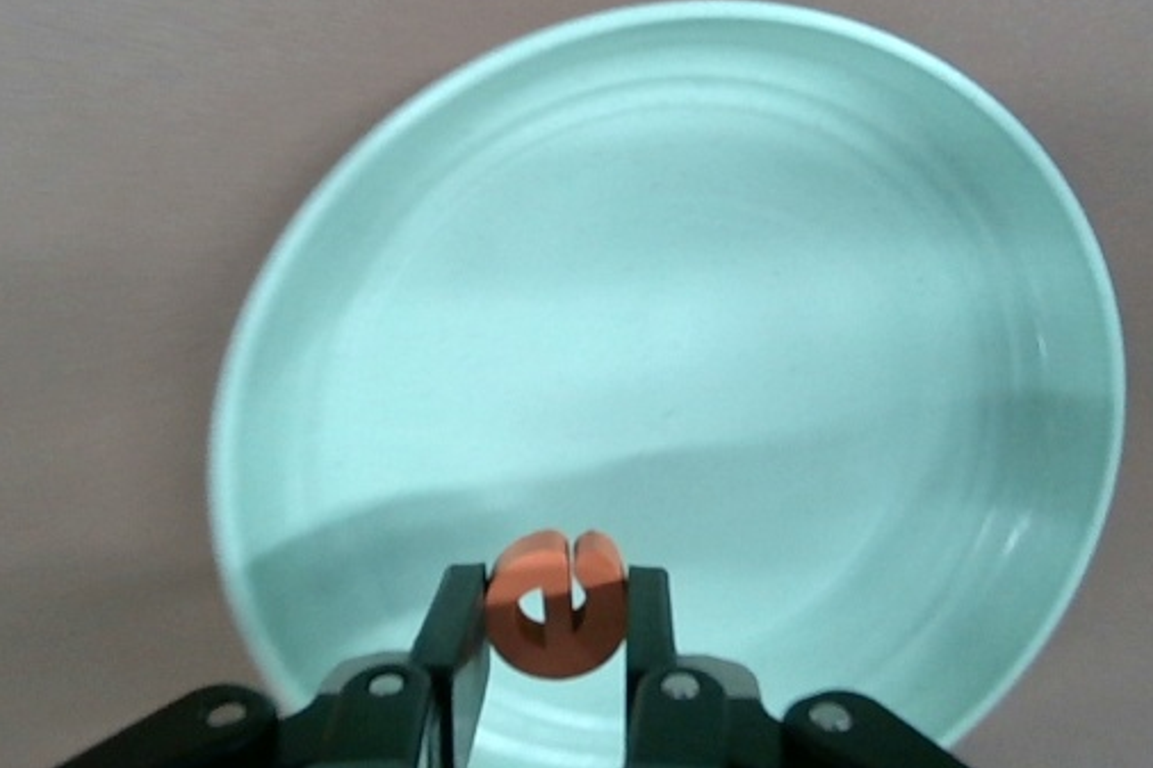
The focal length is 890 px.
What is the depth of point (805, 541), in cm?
22.1
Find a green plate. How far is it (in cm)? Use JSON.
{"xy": [716, 286], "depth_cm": 20.1}
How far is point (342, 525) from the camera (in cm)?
19.5
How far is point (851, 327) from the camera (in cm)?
20.9
